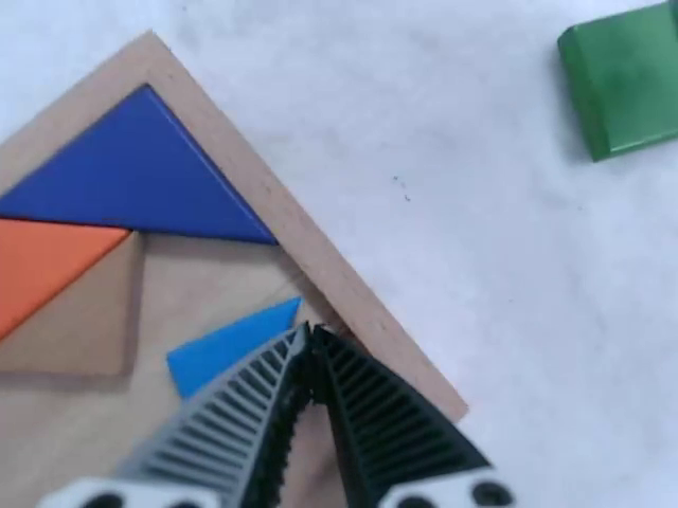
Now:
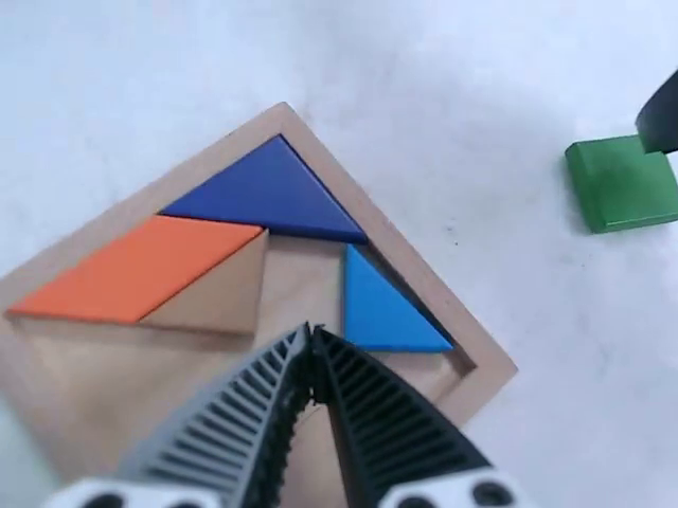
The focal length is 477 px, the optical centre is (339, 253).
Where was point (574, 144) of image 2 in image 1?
[570, 29]
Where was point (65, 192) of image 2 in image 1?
out of view
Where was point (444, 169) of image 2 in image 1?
[388, 90]
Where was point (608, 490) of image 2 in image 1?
[601, 486]
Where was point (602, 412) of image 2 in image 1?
[597, 394]
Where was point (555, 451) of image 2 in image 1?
[537, 447]
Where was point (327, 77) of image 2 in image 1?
out of view
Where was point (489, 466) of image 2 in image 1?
on the gripper
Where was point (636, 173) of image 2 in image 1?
[657, 69]
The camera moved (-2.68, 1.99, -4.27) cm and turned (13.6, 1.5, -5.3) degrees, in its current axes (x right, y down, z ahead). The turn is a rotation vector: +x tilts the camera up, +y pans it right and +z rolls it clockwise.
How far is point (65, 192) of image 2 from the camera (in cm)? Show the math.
Same point in image 1: out of view, so can't triangulate
Estimated depth: about 15.8 cm
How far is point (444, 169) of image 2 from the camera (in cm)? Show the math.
Same point in image 1: (388, 90)
Lens distortion: small
Corrected for the turn = (388, 90) rotated by (-13.6, -1.5, 5.3) degrees = (382, 213)
Shift in x = 382 - 444 = -62 px
Pixels from centre = 382 - 339 = 43 px
Depth = (focal length * move right - pixels from centre * move ahead) / shift = (477 * (-2.68) - 43 * (-4.27)) / (-62) = (-1278.36 - (-183.61)) / (-62) = -1094.75 / (-62) = 17.7 cm
